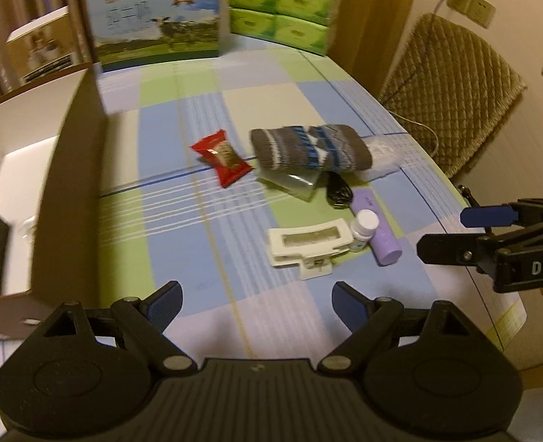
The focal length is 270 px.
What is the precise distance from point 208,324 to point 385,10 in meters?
0.998

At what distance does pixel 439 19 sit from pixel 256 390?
0.978 metres

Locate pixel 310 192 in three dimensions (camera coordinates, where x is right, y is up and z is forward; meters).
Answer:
(0.045, 0.033, 0.311)

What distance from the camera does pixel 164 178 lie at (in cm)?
31.8

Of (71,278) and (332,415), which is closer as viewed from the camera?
(332,415)

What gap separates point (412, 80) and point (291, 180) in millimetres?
760

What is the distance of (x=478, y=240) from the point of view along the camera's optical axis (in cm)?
12.2

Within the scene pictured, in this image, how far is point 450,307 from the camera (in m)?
0.079

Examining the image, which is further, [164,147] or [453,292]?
[164,147]

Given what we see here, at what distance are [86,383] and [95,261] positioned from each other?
0.244 meters

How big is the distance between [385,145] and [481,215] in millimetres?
212

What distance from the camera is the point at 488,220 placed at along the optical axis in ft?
0.604

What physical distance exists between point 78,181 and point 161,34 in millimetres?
391

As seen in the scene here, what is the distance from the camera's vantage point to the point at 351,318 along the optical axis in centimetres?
11.6

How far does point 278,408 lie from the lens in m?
0.046

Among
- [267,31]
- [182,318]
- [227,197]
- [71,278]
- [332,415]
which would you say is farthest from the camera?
[267,31]

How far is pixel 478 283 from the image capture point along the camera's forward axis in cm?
28.2

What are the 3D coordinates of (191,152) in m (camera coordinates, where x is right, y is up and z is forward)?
(-0.107, 0.092, 0.345)

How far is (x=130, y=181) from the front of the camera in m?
0.309

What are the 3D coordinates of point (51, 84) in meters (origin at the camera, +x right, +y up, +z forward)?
(-0.321, 0.202, 0.262)

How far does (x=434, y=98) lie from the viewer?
690 mm

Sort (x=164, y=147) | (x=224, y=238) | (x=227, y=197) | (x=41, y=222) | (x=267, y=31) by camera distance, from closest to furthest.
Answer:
1. (x=41, y=222)
2. (x=224, y=238)
3. (x=227, y=197)
4. (x=164, y=147)
5. (x=267, y=31)

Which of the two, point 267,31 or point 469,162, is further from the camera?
point 469,162
